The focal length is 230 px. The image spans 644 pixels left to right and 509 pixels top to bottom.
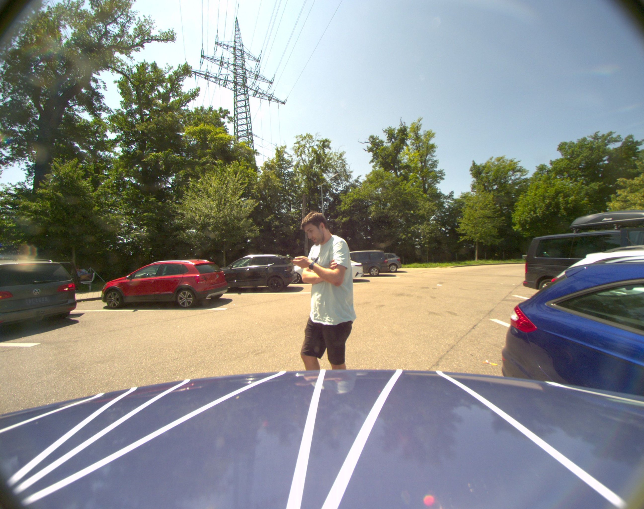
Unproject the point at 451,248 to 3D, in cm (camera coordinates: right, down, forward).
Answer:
(1910, -133, 3365)

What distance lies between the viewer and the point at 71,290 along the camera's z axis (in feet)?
19.5

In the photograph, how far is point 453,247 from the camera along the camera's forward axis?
3466 cm

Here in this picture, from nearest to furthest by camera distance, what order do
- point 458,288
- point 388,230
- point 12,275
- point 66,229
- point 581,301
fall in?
point 581,301, point 12,275, point 458,288, point 66,229, point 388,230

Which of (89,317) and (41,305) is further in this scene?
(89,317)

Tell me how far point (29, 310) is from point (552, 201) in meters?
36.7

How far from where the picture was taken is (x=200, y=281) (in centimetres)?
697

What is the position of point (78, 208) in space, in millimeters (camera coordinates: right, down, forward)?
(-12799, -2553, 11830)

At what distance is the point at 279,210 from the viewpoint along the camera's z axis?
26.7 metres

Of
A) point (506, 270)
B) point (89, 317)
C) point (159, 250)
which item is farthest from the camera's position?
point (159, 250)

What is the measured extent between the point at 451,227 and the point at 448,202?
308 inches

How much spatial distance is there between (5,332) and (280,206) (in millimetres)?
22956

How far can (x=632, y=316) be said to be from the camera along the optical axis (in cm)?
124

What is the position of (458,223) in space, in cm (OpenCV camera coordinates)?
(2022, -505, 3386)

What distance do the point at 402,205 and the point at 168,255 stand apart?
26.7 meters

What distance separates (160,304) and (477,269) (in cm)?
2167

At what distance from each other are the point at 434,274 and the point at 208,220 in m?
16.7

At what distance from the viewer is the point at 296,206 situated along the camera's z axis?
96.4 feet

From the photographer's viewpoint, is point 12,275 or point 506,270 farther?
point 506,270

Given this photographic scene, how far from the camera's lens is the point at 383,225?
28.6 meters

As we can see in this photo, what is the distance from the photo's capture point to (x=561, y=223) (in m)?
23.5

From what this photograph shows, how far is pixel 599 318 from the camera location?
1.39 metres

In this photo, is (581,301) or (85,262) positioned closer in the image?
(581,301)
